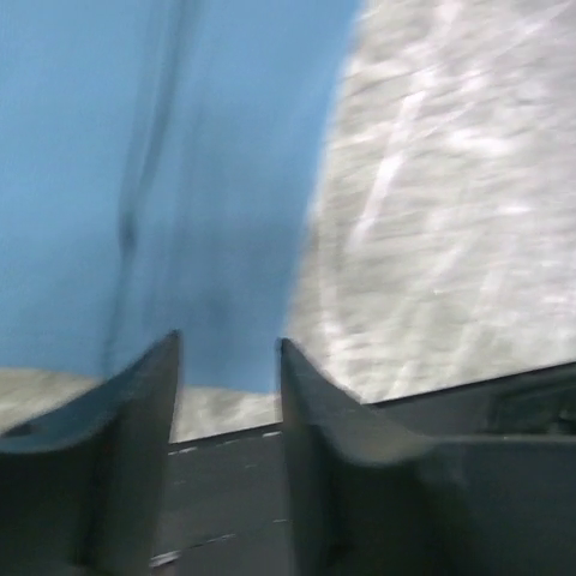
Input: Turning the image 90 degrees clockwise, in which half would the cloth at (127, 144) land, top or bottom?
1) top 2) bottom
Output: 1
Input: If this photo were flipped vertically, which side would the cloth at (127, 144) be on, right or left?
1) right 2) left
Output: 2
